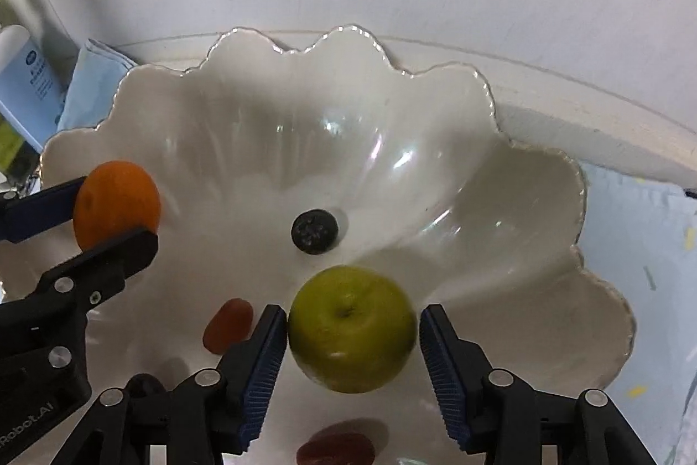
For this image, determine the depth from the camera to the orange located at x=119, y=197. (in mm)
about 114 millimeters
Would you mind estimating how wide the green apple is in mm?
about 40 millimeters
